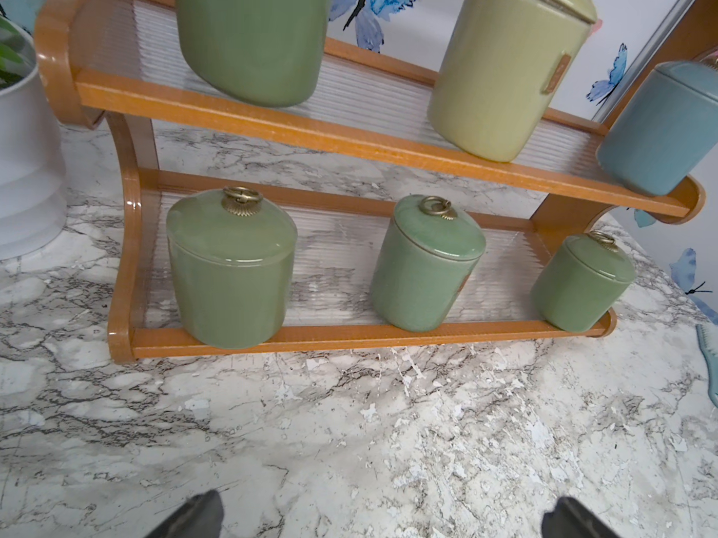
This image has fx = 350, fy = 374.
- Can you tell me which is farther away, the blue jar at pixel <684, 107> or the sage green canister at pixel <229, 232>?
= blue jar
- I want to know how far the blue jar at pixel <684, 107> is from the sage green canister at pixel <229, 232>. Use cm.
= 34.3
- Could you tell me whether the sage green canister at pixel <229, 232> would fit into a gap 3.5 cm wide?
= No
